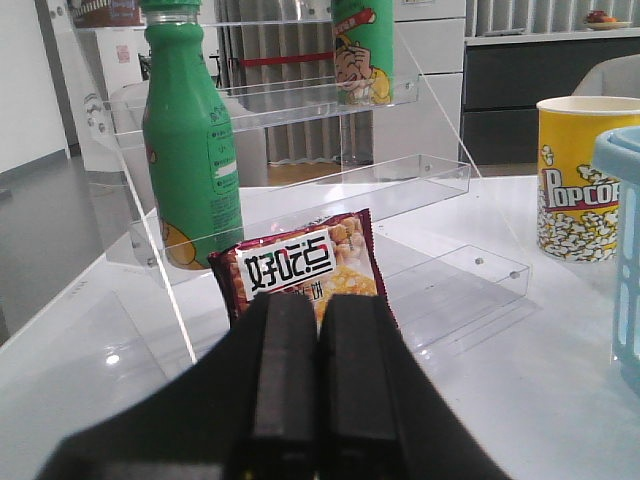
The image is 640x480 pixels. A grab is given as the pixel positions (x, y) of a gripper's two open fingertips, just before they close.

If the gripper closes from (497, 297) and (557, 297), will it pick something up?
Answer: No

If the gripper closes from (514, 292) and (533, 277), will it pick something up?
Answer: Yes

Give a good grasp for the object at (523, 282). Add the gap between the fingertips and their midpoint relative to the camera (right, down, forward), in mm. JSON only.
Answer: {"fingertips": [[501, 285], [537, 283]], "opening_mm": 38, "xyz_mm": [215, 72, 533]}

